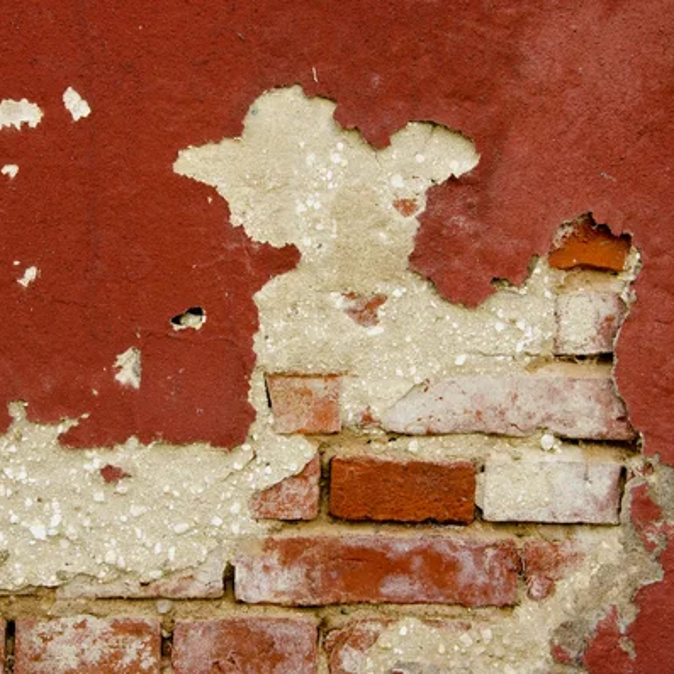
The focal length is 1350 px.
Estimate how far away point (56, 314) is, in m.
1.053
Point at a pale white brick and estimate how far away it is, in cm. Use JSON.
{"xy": [513, 408], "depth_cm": 107.5}
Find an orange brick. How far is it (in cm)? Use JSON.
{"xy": [401, 489], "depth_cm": 107.8}
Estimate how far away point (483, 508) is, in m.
1.083
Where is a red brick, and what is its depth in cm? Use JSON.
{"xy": [377, 572], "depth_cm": 108.1}
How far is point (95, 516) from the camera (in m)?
1.074
